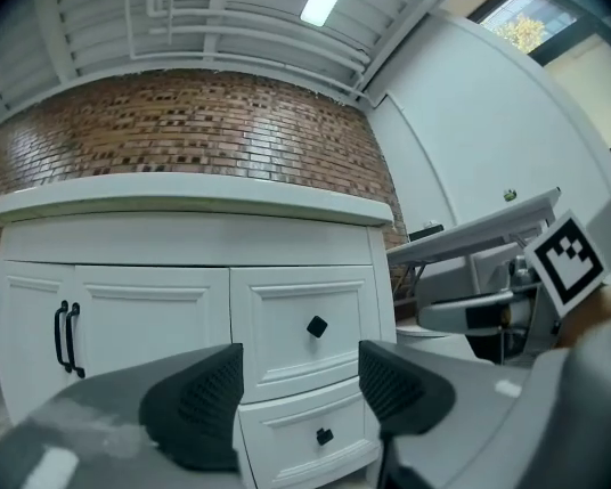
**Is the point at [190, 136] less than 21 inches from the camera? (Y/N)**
N

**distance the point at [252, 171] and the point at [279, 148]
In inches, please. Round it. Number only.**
10

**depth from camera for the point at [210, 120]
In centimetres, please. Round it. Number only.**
82

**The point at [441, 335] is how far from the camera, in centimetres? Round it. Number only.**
46

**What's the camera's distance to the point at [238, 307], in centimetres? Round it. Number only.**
24

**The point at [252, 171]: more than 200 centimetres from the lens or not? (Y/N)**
N

